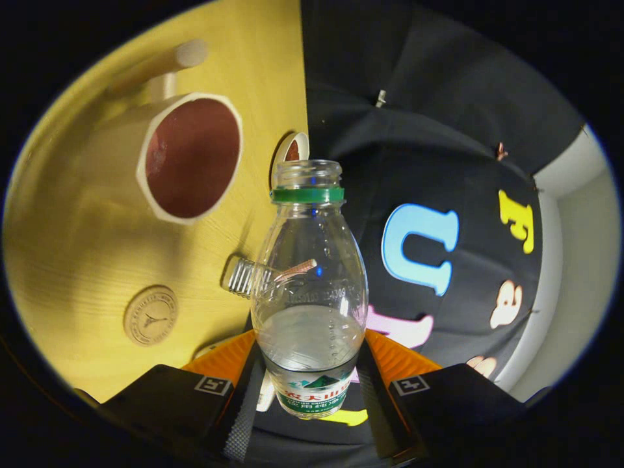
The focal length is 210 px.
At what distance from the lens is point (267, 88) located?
12.43 inches

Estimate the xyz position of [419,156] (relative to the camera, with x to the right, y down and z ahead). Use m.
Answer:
(0.455, -0.385, 0.771)

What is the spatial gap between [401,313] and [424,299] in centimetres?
9.6

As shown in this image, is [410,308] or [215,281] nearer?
[215,281]

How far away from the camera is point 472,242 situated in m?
0.652

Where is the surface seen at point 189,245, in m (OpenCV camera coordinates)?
(-0.158, 0.015, 0.243)

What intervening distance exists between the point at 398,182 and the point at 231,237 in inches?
25.26

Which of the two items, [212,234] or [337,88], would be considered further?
[337,88]

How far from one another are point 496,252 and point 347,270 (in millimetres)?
938

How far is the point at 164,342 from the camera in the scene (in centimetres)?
18.9

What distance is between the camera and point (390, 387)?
60mm

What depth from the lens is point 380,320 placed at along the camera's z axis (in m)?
0.588

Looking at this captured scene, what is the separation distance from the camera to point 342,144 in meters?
0.811

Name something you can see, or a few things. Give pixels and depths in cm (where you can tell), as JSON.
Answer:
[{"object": "yellow bench", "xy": [88, 247]}, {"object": "cup", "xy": [192, 156]}, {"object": "uncapped bottle", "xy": [308, 286], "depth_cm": 8.7}, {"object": "coaster", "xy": [151, 316], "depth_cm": 17.3}]

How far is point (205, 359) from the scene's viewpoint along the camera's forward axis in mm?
84

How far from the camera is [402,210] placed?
69.2cm

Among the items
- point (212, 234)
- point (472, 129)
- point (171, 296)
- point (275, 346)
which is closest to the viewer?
point (275, 346)

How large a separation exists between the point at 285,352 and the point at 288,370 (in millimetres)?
15
